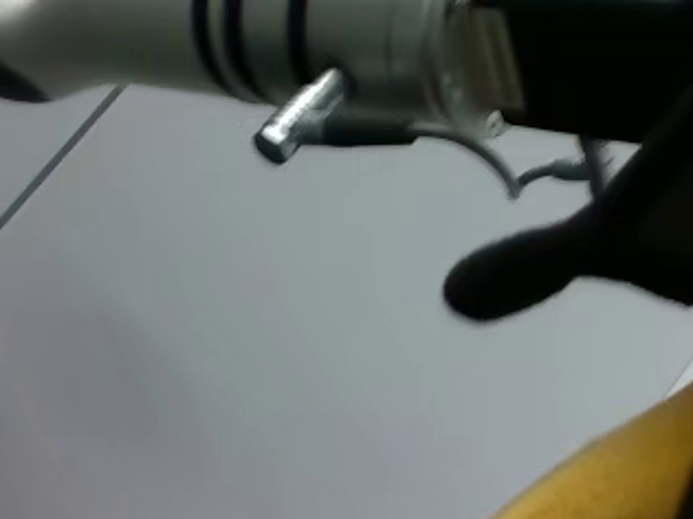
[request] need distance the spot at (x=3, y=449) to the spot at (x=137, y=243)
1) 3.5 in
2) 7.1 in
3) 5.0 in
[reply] 3
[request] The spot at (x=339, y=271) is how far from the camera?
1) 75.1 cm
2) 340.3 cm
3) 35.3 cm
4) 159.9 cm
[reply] 1
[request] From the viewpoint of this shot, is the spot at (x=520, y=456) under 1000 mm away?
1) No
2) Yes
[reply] 2
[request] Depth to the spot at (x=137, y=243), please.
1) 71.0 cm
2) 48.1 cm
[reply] 1
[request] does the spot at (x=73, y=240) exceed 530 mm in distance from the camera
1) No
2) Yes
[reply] 2
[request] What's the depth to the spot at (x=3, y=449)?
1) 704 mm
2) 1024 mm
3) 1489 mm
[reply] 1
